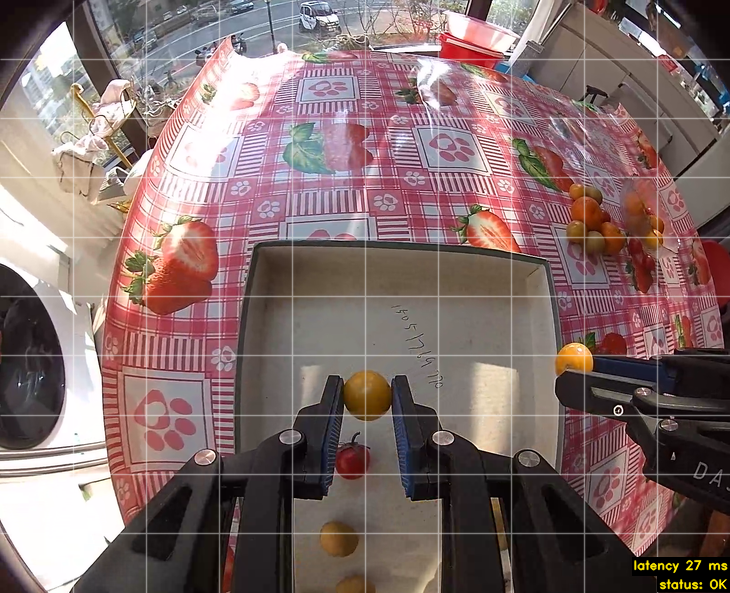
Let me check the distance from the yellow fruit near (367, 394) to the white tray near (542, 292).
6.1 inches.

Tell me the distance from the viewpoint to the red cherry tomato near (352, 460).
5.9 inches.

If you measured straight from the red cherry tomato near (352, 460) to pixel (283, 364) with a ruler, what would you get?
3.0 inches.

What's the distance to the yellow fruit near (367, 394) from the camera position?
4.4 inches.

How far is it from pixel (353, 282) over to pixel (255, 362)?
3.4 inches.

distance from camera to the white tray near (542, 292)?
7.1 inches.

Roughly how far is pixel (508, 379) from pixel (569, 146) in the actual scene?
14.4 inches.

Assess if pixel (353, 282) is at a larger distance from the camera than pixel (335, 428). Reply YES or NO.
YES.

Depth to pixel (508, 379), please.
7.3 inches.

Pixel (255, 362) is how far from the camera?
6.8 inches.

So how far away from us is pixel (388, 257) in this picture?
7.4 inches.

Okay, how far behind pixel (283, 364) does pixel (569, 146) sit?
4.0 inches.

